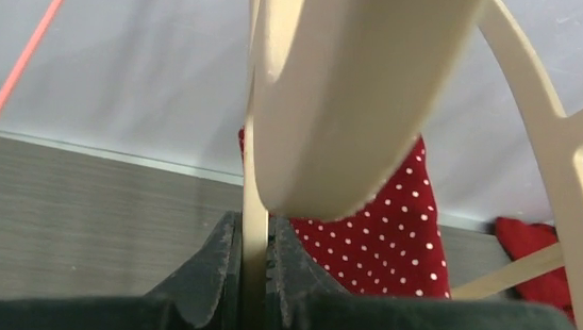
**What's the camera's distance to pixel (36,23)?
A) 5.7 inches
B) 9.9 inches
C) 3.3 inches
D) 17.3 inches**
D

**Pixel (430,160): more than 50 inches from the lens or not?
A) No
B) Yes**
A

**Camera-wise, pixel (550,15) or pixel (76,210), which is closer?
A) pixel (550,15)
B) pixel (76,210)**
A

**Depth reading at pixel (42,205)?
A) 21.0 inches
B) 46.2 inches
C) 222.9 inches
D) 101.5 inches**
A

